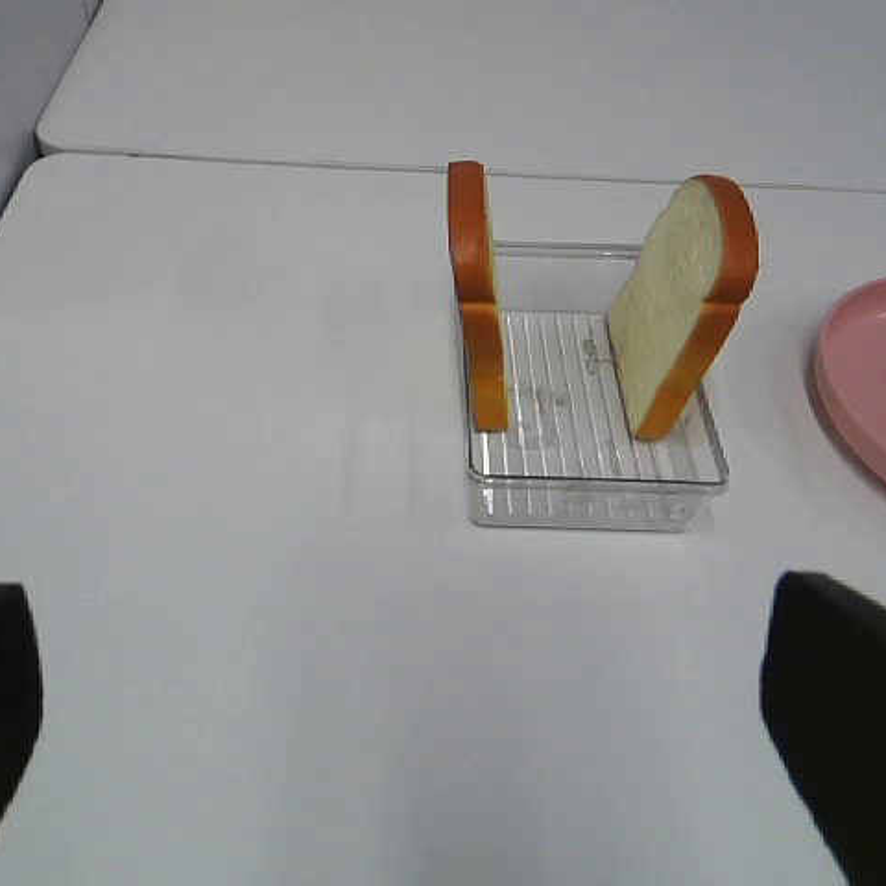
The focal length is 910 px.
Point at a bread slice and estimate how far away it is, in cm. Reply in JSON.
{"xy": [672, 314], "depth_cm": 49.7}
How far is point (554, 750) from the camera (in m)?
0.413
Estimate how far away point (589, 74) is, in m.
0.823
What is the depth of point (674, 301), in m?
0.497
